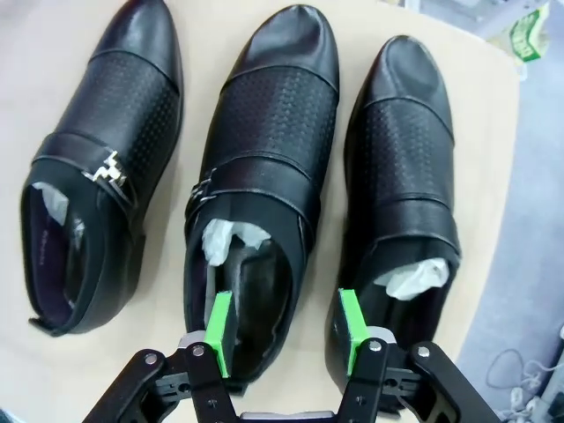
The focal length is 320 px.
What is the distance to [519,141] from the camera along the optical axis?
110.0cm

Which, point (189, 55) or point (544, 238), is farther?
point (544, 238)

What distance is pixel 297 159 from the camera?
0.172 metres

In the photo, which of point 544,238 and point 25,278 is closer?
point 25,278

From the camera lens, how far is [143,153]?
7.88 inches

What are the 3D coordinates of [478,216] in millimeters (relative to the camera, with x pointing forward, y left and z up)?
(249, -175, 2)

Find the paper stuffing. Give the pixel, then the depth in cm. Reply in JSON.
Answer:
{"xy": [225, 239], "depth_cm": 17.2}

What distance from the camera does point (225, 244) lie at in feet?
0.570

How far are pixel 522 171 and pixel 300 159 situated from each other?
55.81 inches

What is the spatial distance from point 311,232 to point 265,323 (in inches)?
2.38

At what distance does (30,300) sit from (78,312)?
4.3 centimetres

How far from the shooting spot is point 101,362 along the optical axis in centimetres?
27.4

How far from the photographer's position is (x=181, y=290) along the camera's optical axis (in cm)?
26.1

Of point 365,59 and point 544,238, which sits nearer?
point 365,59

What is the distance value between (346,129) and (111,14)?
0.248m

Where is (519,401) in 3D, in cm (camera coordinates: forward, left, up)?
(124.4, -136.7, -105.1)

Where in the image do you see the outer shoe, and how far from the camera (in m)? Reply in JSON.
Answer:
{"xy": [401, 159], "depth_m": 0.185}

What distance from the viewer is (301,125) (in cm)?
18.3

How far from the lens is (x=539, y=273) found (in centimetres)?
116.4
